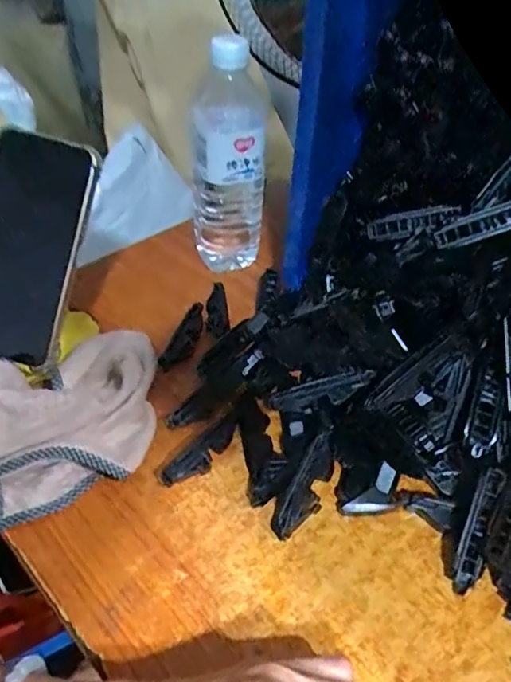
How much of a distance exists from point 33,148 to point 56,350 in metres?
0.144

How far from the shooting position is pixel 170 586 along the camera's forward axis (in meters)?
0.328

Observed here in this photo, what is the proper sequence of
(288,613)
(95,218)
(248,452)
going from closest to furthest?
(288,613) → (248,452) → (95,218)

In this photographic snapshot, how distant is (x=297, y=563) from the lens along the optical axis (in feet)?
1.120

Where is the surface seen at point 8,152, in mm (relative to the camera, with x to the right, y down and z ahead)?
(-169, -129, 366)

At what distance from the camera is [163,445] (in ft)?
1.304

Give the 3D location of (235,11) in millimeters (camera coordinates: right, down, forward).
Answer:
(-23, -392, 637)

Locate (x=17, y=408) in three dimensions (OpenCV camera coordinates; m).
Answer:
(-0.166, 0.047, 0.371)

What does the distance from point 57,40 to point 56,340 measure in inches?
40.31

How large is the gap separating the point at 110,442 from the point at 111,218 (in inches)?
17.78

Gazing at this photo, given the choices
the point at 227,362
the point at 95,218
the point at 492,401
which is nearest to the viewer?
the point at 492,401

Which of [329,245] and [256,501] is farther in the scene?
[329,245]

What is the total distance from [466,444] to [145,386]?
23.4 cm

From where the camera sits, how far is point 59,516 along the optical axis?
1.167ft

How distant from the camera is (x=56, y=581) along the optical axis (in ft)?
1.096

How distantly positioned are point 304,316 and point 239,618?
0.235 meters

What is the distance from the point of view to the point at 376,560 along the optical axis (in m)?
0.346

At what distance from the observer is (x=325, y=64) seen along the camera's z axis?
0.381 metres

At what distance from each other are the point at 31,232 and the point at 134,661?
1.122ft

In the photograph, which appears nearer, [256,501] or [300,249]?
[256,501]

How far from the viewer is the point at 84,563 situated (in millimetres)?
341

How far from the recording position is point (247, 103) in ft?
1.619

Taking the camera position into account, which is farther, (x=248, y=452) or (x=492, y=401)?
(x=248, y=452)
